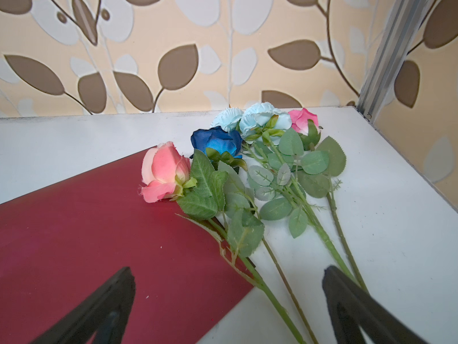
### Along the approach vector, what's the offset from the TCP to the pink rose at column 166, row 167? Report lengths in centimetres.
14.5 centimeters

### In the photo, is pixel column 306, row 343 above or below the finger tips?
below

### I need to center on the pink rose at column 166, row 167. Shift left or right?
left

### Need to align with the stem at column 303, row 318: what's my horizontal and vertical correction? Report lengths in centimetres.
6.2 centimeters to the right and 8.4 centimeters down

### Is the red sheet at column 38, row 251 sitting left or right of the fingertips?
left

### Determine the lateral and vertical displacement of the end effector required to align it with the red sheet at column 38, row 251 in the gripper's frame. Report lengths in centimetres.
20.2 centimeters to the left and 8.1 centimeters down

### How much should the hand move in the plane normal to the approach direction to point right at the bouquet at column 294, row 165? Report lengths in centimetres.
9.4 centimeters to the right and 2.9 centimeters down

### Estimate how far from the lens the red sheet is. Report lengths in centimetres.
20.7 centimeters

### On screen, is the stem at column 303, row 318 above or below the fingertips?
below

